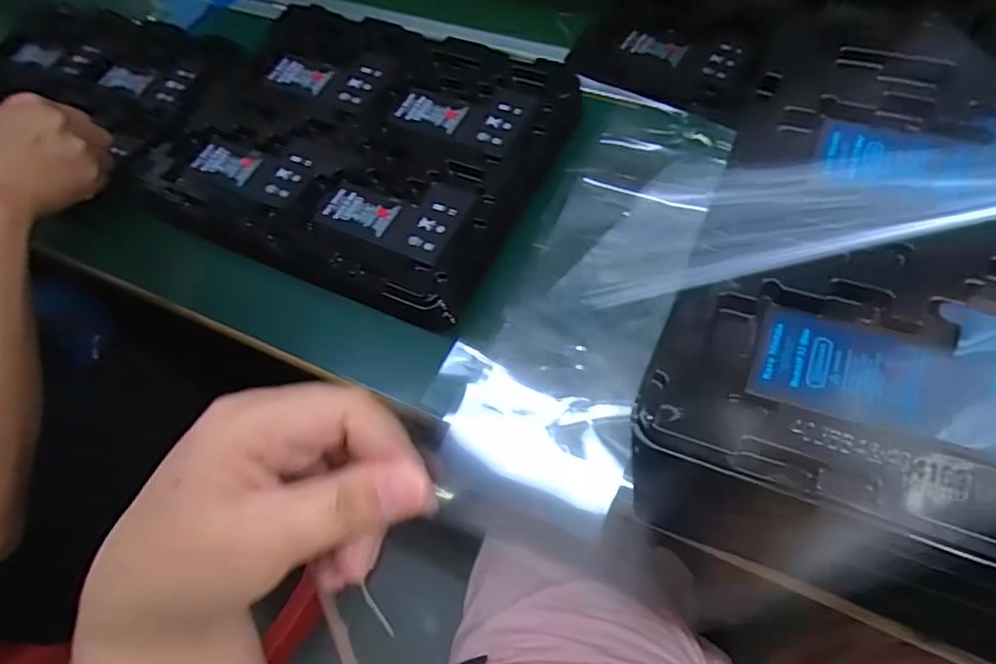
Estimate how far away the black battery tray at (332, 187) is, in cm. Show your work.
Edges: (217, 84), (523, 213)
Real span ≈ 25.2 cm
Span in pixels = √((523 - 217)² + (213 - 84)²) = 332 px
Focal length ≈ 590 px
Distance from the camera = focal length × real span / span in pixels = 590 × 25.2 / 332 = 44.8 cm
